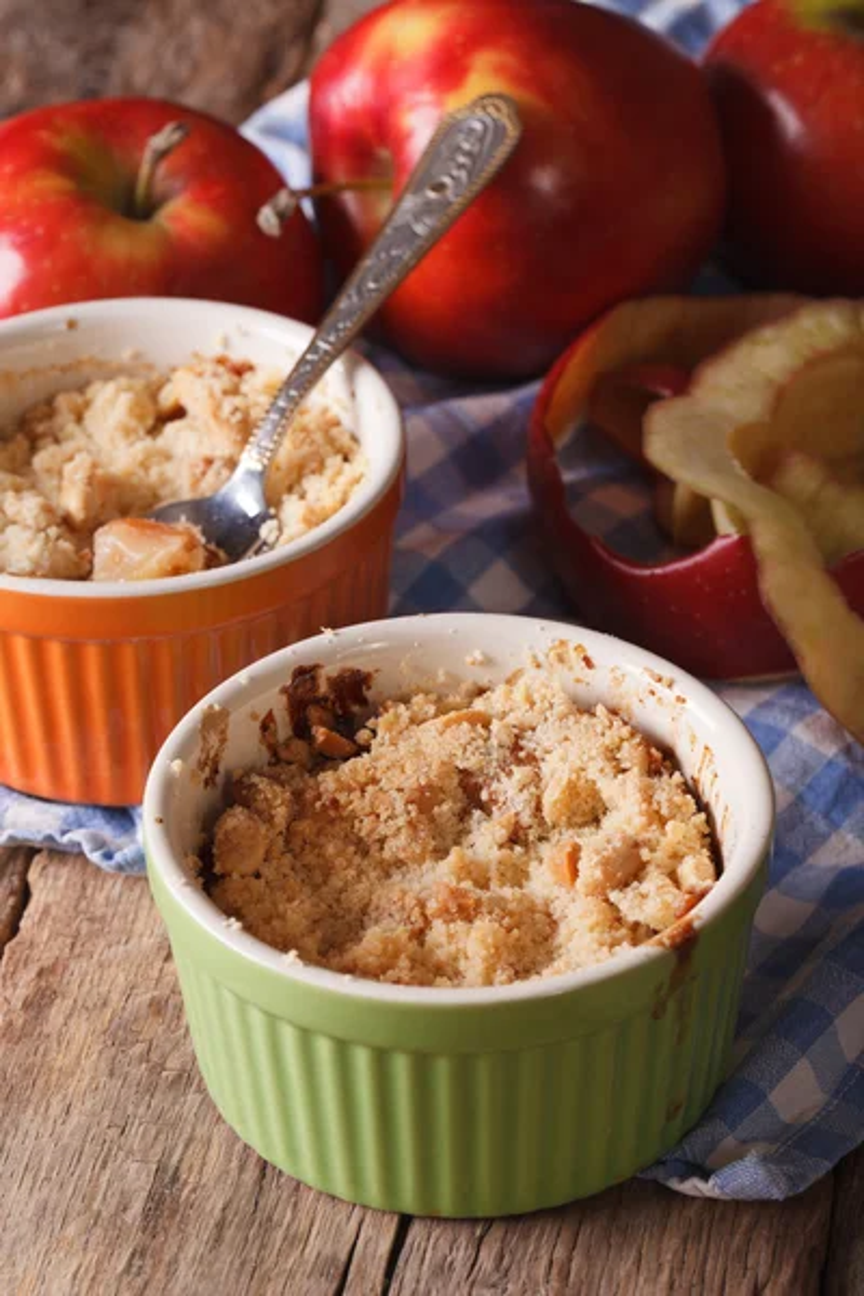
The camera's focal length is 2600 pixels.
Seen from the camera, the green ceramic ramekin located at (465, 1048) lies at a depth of 35.4 cm.
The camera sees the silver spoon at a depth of 48.1 cm.
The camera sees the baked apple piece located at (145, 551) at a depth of 44.7 cm.
